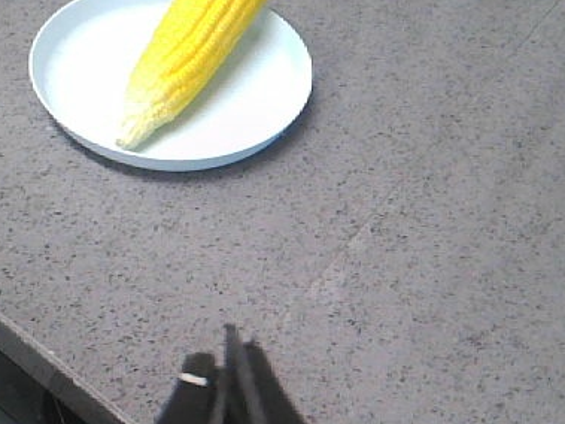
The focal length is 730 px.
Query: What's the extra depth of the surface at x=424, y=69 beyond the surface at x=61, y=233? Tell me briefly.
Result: My estimate is 13.5cm.
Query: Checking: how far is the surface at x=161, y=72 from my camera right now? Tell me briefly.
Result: Somewhere near 43.4cm.
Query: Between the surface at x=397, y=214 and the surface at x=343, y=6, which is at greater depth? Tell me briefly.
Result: It would be the surface at x=343, y=6.
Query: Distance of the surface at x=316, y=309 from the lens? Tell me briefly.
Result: Roughly 38.9cm from the viewpoint.
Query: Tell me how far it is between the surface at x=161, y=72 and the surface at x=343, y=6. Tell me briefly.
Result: approx 19.4cm
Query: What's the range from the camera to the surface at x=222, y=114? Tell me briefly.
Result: About 46.9cm from the camera.
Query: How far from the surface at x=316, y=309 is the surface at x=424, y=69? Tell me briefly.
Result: Just about 22.4cm.
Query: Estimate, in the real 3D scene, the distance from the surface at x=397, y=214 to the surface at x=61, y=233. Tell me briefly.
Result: Straight line: 19.4cm.
